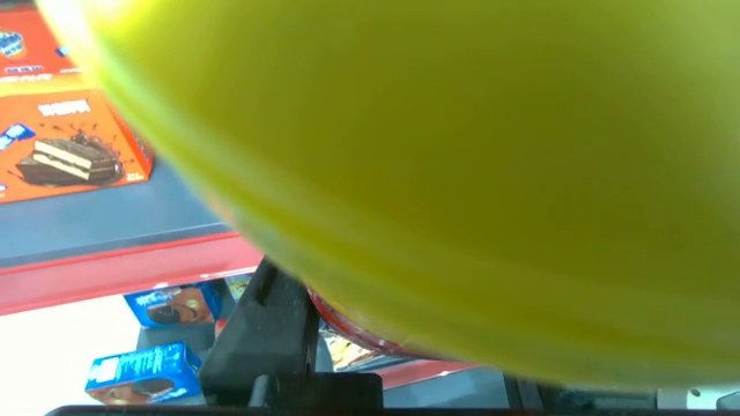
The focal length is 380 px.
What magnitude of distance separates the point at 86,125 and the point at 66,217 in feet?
0.28

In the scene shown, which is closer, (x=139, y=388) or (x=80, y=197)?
(x=80, y=197)

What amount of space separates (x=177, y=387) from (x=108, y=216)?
363 millimetres

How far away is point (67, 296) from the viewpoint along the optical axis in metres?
0.32

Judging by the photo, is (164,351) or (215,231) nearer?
(215,231)

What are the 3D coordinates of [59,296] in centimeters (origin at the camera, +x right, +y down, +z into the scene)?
(-25.9, 7.0, 31.3)

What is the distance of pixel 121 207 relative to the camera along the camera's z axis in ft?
1.11

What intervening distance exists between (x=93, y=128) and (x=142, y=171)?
2.05 inches

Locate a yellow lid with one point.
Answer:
[439,150]

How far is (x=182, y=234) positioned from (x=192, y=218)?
16 millimetres

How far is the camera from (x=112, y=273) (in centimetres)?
31.8

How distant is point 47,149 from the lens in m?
0.32

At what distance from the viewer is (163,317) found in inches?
26.09

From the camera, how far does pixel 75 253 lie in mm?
309

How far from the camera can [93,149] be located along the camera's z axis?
33.2cm

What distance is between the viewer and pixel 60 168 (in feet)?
1.10

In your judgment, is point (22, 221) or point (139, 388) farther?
point (139, 388)

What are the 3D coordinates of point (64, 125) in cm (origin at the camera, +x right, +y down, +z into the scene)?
(-25.6, -7.4, 31.4)
